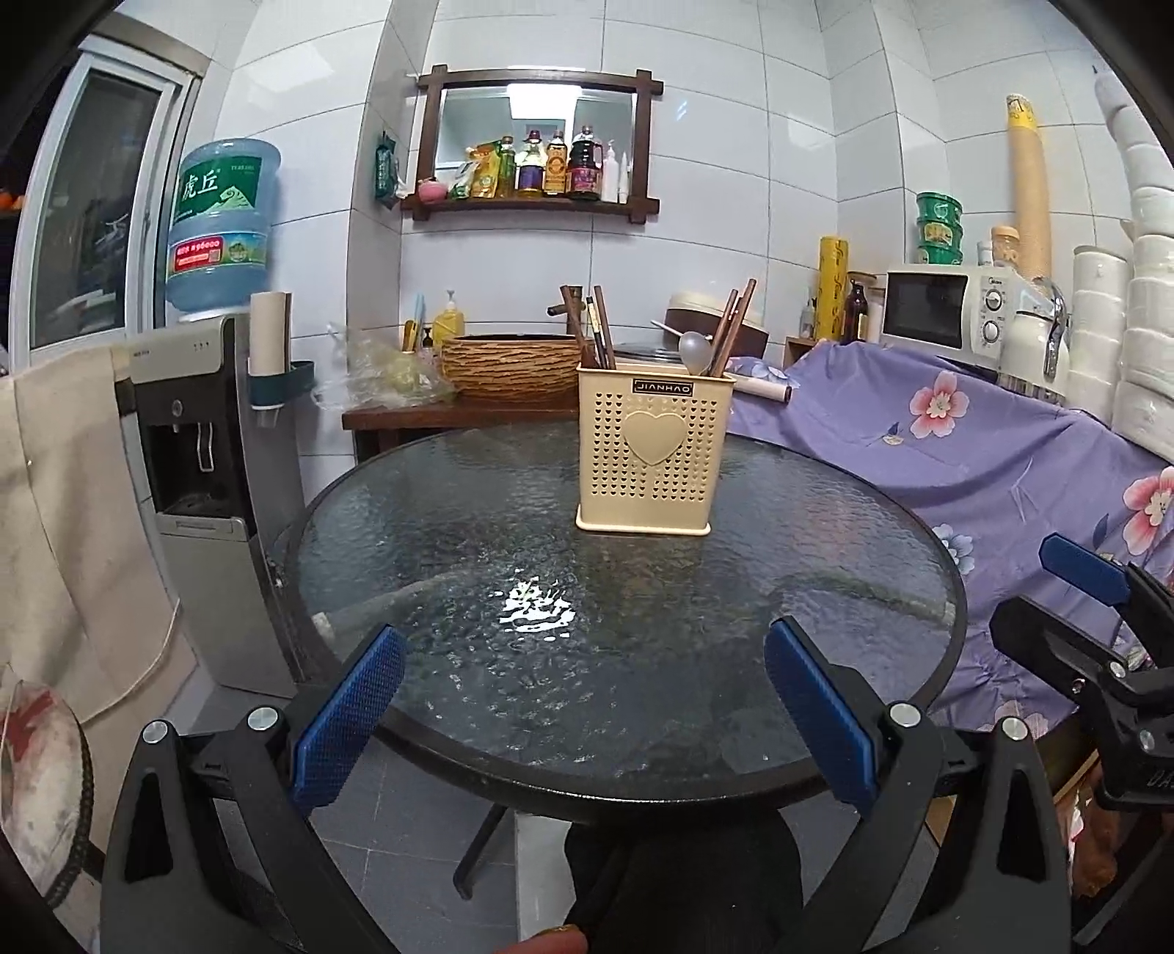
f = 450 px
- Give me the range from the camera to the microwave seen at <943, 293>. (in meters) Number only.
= 0.763
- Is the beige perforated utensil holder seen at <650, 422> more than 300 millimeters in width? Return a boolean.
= false
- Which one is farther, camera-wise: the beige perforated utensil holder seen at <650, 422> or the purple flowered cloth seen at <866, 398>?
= purple flowered cloth
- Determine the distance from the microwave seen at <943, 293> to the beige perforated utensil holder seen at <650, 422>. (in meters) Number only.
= 0.999
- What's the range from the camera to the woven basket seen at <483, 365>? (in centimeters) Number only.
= 94.5
